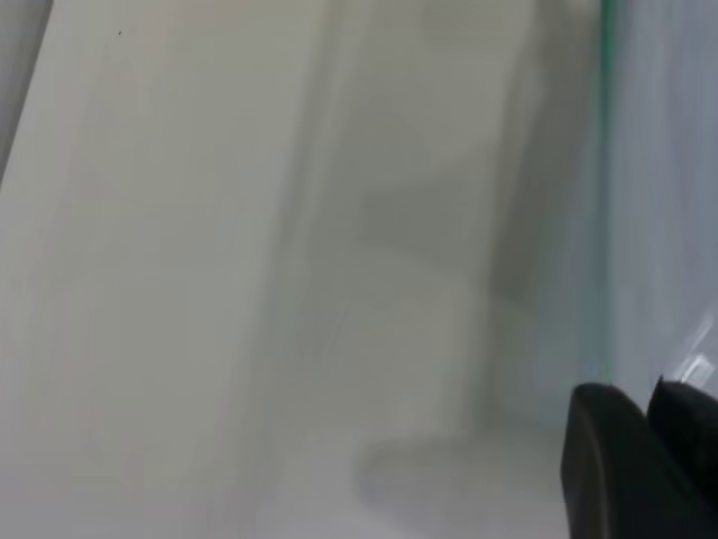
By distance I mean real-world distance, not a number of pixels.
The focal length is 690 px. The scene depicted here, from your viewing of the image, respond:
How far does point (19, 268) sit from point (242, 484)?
0.148 m

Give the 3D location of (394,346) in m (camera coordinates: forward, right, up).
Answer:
(0.293, 0.012, -0.029)

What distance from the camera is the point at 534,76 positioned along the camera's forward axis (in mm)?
309

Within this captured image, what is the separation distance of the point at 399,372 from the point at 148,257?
128 mm

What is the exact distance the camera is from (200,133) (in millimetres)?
329

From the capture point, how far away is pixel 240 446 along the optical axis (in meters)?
0.294

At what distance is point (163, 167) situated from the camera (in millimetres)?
328

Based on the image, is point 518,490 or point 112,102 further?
point 112,102

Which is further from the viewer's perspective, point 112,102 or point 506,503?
point 112,102

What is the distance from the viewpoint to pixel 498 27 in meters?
0.316

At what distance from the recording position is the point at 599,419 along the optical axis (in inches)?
4.35

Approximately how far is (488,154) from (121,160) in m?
0.173

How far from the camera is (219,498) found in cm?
29.0

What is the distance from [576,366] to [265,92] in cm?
18.8

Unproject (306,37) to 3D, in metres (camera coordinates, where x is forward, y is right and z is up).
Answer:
(0.330, -0.029, 0.115)

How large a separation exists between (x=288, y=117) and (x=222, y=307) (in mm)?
94

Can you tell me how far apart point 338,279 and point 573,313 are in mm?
101

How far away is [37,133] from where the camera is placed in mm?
339

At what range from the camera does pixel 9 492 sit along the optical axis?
0.995 feet

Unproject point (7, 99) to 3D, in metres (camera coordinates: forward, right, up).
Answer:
(0.345, -0.178, 0.089)
